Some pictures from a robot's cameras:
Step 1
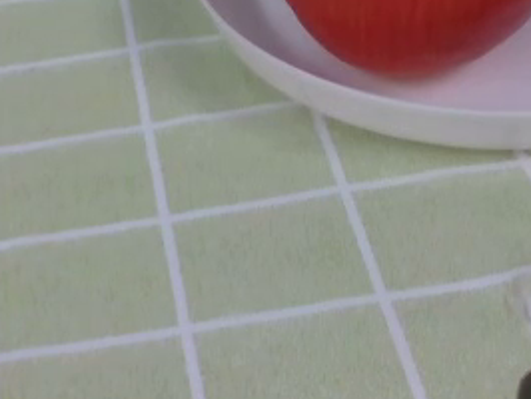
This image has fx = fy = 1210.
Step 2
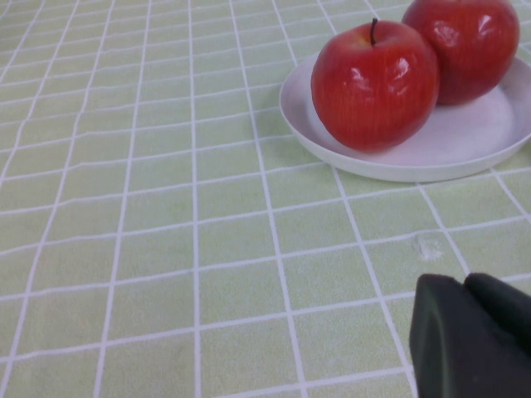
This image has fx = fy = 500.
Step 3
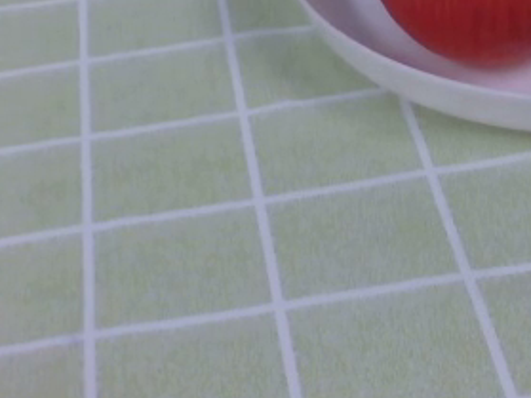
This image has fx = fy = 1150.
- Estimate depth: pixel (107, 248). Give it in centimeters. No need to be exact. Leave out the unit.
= 31
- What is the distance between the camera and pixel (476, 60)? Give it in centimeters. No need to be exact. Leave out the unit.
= 33
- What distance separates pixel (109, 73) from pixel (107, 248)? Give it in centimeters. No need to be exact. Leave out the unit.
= 8
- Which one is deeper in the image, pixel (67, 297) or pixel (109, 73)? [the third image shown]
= pixel (109, 73)
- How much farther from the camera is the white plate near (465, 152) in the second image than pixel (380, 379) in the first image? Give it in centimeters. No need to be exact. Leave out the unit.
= 6
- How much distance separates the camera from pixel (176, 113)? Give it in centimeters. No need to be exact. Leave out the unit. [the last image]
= 36
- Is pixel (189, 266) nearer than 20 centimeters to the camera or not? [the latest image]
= no
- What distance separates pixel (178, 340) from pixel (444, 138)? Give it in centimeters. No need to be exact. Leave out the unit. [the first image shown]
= 9
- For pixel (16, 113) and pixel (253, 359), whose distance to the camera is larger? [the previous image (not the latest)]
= pixel (16, 113)
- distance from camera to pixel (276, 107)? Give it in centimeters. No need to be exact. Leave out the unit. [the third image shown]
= 35
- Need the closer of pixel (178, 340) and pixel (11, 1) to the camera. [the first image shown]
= pixel (178, 340)
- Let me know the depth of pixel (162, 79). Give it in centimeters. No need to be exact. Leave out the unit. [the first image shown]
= 37
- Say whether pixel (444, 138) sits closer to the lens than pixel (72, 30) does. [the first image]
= yes
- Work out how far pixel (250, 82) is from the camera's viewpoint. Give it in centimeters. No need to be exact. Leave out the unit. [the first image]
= 37
